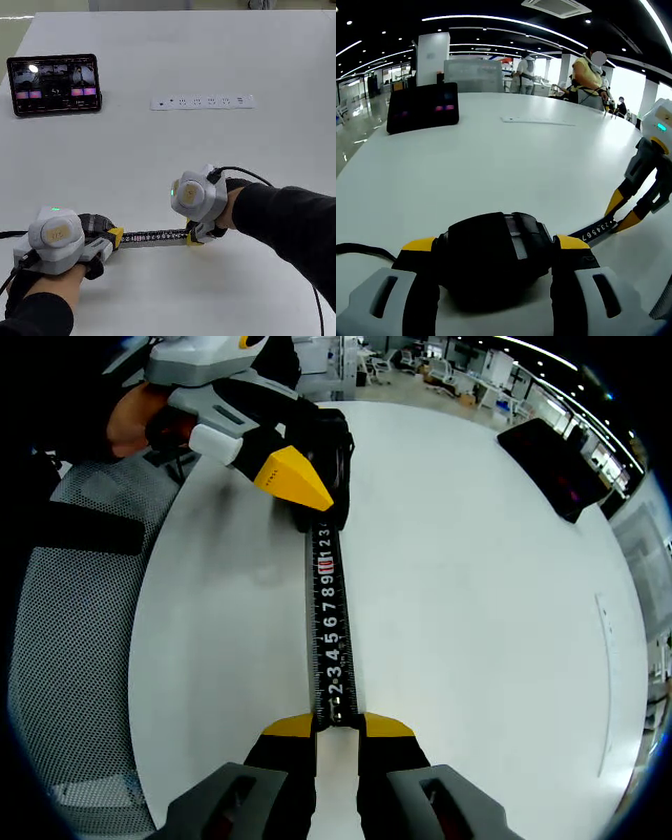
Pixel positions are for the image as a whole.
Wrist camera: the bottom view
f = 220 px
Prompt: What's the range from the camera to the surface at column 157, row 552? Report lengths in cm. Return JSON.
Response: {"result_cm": 18.0}

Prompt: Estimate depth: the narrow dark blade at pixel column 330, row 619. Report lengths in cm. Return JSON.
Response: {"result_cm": 12.6}

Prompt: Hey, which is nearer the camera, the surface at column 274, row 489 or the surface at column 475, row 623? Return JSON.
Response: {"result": "surface at column 274, row 489"}

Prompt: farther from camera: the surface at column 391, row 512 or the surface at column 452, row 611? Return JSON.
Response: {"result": "surface at column 391, row 512"}

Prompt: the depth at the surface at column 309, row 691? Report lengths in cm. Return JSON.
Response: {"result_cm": 13.4}

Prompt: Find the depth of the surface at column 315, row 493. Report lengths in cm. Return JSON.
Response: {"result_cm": 13.0}

